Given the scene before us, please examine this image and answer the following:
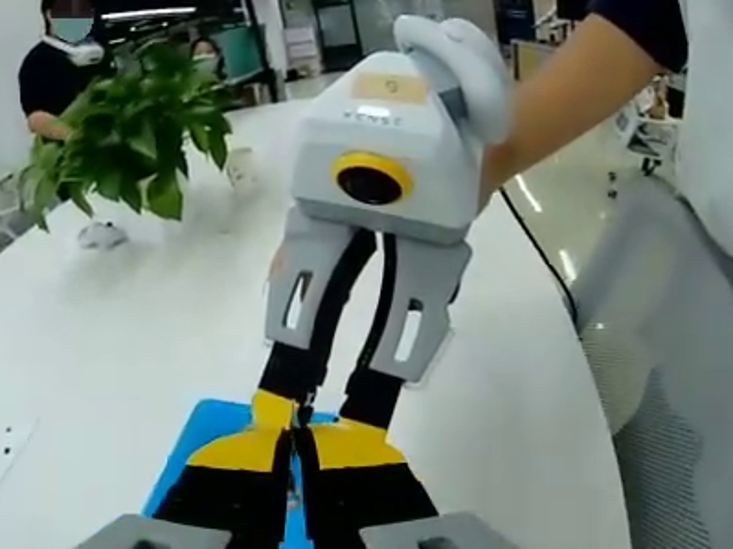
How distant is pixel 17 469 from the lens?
24.1 centimetres

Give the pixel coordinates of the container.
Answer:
(201, 437)

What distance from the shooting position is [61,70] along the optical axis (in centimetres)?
92.2

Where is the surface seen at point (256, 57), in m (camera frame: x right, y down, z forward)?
(-0.477, -1.010, 1.548)

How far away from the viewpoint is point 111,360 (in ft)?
1.263

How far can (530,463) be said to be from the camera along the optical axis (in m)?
0.269

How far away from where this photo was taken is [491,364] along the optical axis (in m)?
0.359

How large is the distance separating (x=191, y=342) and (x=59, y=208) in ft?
2.946

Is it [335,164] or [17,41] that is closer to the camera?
[335,164]

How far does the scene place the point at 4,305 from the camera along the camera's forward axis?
1.600 ft

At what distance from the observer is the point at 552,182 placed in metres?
2.564

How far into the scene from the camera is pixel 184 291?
19.60 inches

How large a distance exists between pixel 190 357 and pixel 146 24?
5566mm

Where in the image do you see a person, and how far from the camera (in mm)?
(74, 50), 918 mm

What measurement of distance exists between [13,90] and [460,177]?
3487 millimetres

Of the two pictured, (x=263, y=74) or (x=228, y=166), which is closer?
(x=228, y=166)

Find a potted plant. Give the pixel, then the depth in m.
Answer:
(129, 140), 0.427 m

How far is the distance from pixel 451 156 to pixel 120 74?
60.5 cm

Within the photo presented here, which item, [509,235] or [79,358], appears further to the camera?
[509,235]

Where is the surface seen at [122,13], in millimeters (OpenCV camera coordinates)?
(-3038, -3457, 3472)
